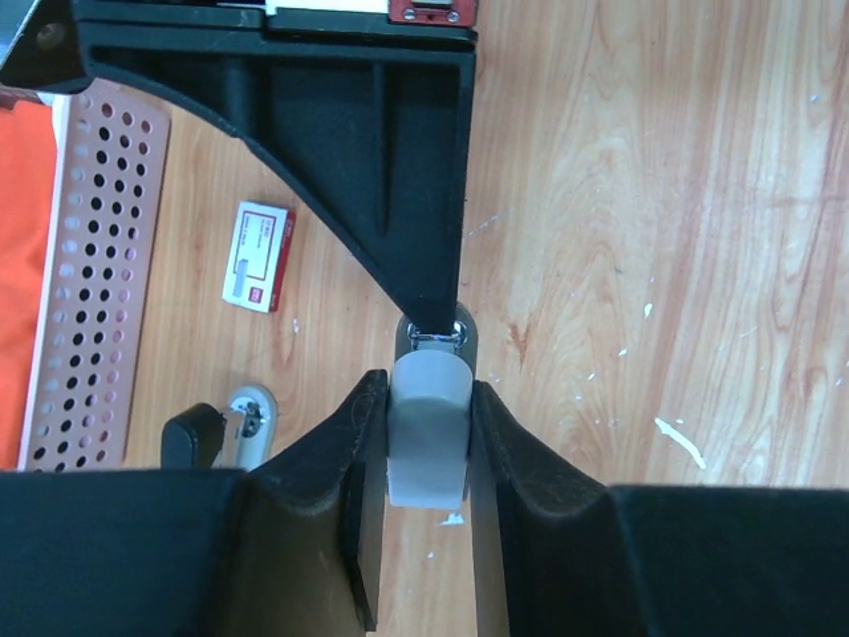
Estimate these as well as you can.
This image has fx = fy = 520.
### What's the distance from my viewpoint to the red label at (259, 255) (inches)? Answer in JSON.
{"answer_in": 13.4}

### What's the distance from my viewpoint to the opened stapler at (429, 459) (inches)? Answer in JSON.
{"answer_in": 5.1}

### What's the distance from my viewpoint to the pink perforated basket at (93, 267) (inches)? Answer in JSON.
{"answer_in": 13.3}

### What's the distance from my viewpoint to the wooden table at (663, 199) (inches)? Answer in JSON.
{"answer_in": 10.7}

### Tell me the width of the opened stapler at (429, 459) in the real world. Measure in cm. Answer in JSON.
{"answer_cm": 1.9}

